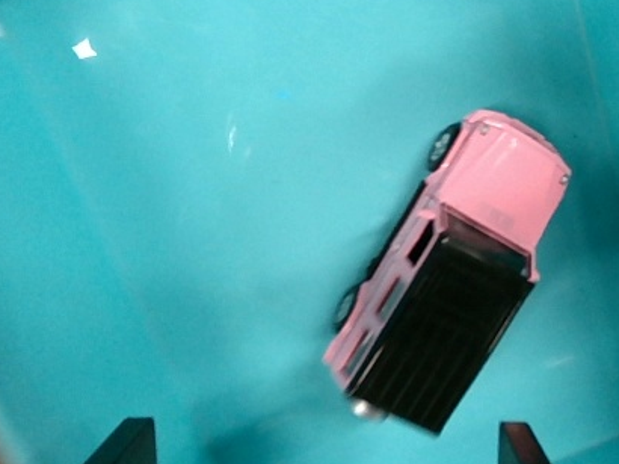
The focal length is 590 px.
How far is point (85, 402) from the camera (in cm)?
19.5
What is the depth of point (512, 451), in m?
0.132
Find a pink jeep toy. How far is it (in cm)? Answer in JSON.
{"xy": [437, 301], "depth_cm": 21.1}
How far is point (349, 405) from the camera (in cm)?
27.3
